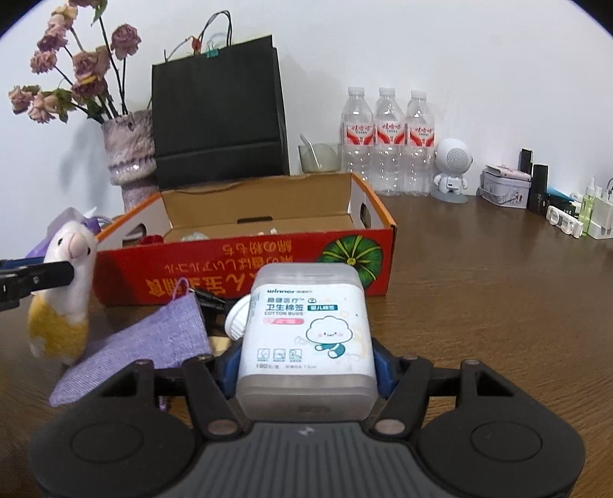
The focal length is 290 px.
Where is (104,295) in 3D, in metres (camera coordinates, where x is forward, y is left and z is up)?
(0.264, 0.232, -0.023)

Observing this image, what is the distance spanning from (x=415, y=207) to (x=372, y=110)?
0.716 ft

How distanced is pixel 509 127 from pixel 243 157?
601 mm

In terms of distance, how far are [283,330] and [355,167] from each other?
19.09 inches

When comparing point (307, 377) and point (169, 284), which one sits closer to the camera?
point (307, 377)

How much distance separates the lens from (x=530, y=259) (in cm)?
31.1

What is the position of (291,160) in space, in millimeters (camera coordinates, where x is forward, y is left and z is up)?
(566, 35, 244)

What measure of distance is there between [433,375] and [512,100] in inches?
28.01

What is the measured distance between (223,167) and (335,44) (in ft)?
1.123

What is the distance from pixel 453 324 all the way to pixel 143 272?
0.956 feet

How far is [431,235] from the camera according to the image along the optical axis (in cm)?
37.8

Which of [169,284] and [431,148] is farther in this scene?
[431,148]

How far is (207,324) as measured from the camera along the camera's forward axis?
24.1cm

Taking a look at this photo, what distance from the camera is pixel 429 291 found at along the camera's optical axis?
267mm

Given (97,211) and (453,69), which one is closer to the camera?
(453,69)

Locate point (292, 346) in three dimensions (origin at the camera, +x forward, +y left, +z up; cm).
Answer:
(10.7, 0.6, -2.7)

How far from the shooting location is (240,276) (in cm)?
24.9

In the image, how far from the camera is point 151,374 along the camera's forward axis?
0.075 m

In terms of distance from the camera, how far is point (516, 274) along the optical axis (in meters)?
0.282

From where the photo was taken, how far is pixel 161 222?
1.380 feet

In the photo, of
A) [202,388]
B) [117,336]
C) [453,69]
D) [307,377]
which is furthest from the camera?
[453,69]

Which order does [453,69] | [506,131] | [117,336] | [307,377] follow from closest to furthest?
[307,377] < [117,336] < [453,69] < [506,131]

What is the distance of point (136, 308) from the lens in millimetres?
269
